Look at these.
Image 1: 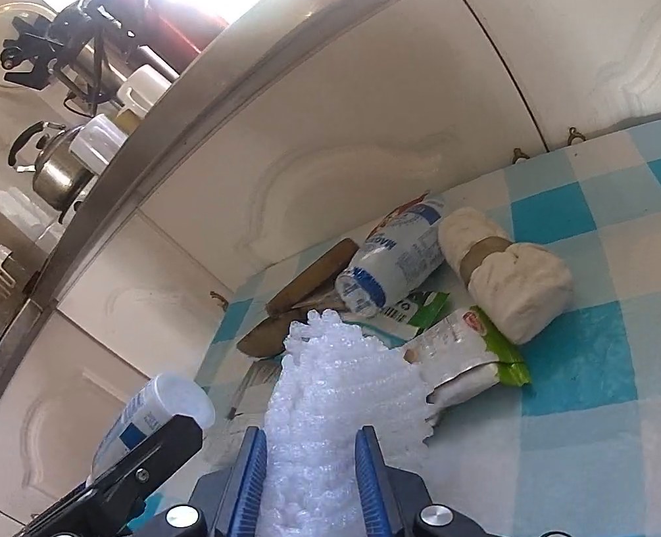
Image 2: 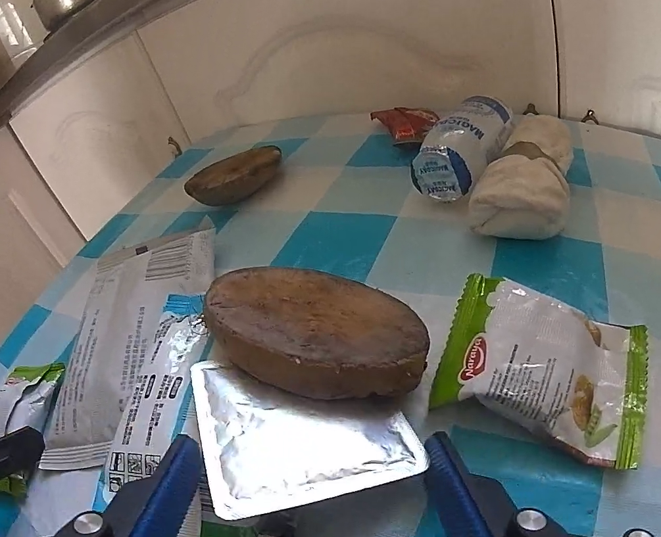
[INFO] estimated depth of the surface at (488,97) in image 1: 28.2 centimetres
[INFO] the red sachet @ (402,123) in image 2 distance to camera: 28.3 centimetres
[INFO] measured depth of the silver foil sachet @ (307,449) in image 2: 10.8 centimetres
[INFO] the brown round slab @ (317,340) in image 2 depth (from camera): 13.4 centimetres
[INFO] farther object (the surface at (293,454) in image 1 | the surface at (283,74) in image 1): the surface at (283,74) in image 1
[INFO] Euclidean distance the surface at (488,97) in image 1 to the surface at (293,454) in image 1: 29.1 centimetres
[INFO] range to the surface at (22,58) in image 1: 72.1 centimetres
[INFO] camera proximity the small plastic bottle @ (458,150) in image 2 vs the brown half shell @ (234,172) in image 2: the small plastic bottle
